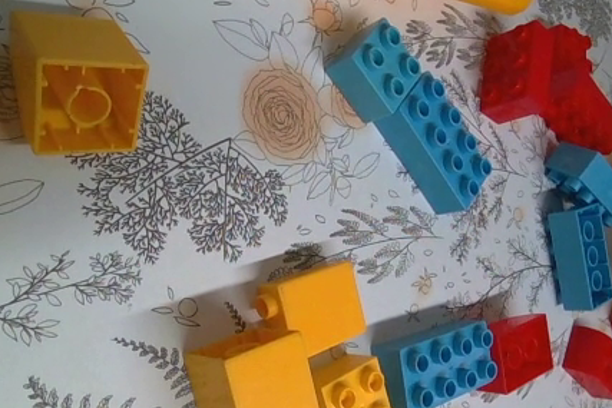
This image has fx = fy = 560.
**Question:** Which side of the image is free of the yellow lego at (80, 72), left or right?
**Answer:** right

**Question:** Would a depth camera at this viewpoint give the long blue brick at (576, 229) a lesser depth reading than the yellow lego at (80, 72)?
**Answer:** no

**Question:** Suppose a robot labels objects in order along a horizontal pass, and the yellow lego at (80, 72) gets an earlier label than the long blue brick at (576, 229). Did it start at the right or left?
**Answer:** left

